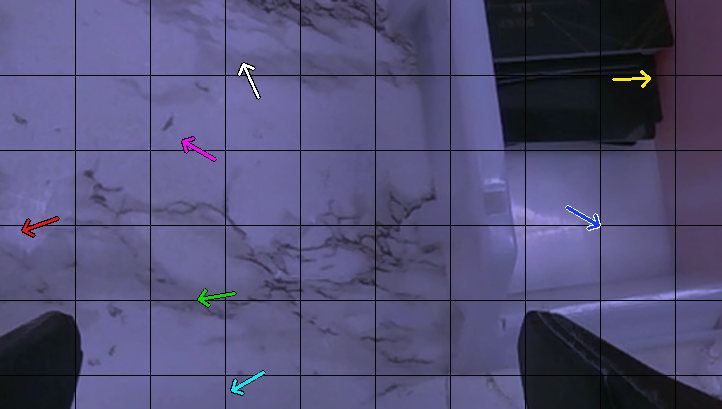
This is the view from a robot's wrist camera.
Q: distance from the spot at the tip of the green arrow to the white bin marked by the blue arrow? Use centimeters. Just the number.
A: 16.6
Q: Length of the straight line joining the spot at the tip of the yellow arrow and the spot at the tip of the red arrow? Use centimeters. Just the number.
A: 25.3
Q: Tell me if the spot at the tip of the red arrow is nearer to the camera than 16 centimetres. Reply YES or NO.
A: NO.
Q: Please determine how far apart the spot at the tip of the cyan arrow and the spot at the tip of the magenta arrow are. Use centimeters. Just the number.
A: 9.8
